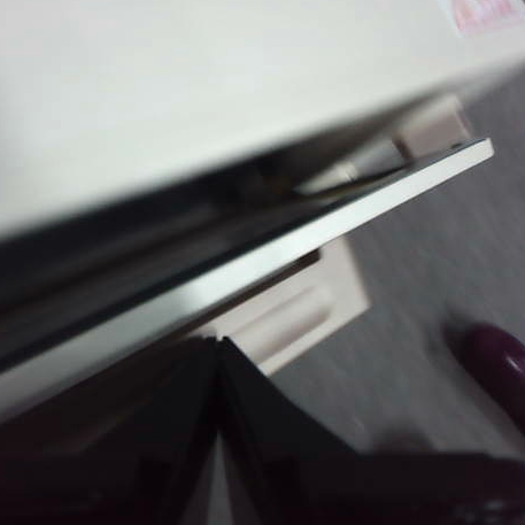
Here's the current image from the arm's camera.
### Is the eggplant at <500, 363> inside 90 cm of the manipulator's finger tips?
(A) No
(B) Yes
B

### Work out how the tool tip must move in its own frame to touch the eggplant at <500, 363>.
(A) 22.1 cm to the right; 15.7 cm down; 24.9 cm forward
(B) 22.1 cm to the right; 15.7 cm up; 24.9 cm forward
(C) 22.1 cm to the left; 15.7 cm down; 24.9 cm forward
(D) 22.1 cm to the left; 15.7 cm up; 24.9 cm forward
A

